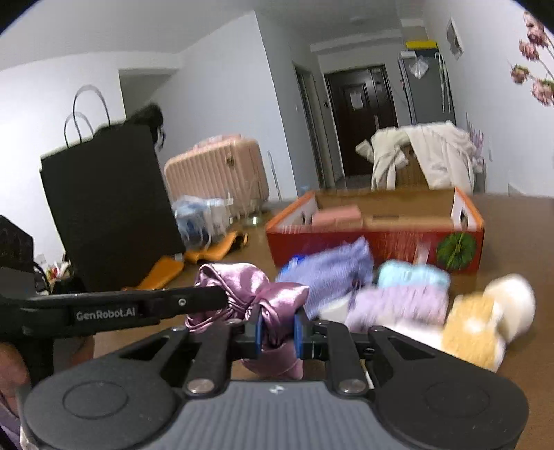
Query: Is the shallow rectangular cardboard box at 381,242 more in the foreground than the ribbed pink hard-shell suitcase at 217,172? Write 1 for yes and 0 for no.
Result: 1
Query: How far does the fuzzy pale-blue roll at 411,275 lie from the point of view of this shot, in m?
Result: 0.261
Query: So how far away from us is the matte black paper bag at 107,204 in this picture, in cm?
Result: 41.3
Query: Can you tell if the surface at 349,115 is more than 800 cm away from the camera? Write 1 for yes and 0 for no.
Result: 0
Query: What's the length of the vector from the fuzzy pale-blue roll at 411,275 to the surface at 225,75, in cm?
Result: 330.3
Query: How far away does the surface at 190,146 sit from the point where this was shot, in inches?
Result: 129.6
